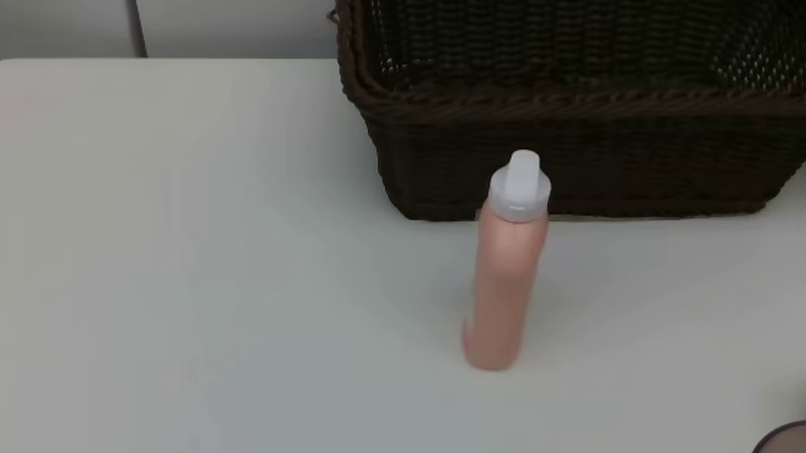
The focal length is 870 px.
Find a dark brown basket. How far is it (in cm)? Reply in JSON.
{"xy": [657, 102], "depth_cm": 45.6}
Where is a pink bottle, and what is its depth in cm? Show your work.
Position in the image: (513, 214)
Edges: (478, 256), (536, 264)
Apparent size = √((536 - 478)² + (264 - 256)²) = 59 px
Physical size ≈ 2.7 cm
Distance = focal length × physical size / apparent size = 870 × 2.7 / 59 = 39.8 cm
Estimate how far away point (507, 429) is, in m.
0.441
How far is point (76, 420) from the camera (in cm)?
44.4
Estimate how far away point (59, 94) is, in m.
0.628
